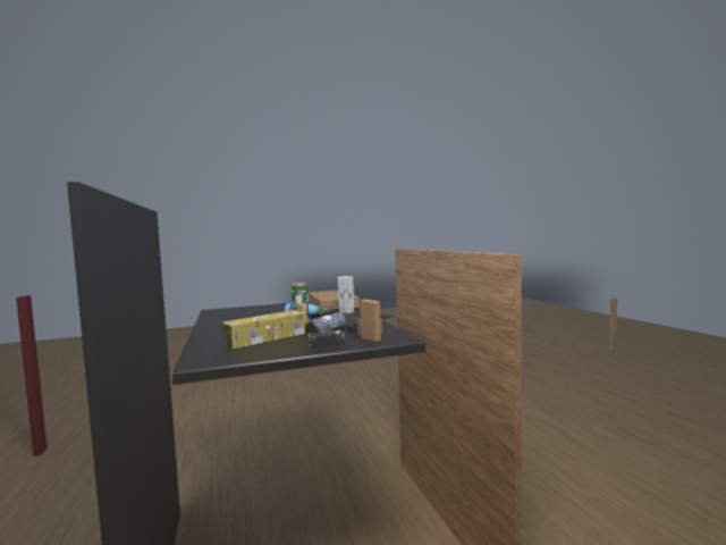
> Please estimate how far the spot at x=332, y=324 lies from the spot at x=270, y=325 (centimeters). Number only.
17.4
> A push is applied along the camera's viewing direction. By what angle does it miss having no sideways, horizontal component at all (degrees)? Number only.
85
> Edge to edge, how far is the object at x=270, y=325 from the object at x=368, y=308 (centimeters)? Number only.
18.2
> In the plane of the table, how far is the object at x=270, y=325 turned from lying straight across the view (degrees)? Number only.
41
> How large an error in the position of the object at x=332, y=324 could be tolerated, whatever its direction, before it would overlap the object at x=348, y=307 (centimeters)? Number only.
24.1
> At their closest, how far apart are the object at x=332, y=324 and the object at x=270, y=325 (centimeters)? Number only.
4.7
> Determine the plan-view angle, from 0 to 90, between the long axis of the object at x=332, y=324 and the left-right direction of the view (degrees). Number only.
57
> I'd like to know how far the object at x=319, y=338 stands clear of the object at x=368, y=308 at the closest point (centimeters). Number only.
5.5
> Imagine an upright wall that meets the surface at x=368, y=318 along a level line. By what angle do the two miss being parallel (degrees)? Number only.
0
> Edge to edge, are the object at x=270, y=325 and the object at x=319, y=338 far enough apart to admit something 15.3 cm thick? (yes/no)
no
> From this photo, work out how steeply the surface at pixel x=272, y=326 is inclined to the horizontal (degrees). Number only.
90
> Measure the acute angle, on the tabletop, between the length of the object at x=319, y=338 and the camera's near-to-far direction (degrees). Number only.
78
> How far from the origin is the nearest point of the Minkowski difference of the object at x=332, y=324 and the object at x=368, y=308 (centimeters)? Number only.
8.0
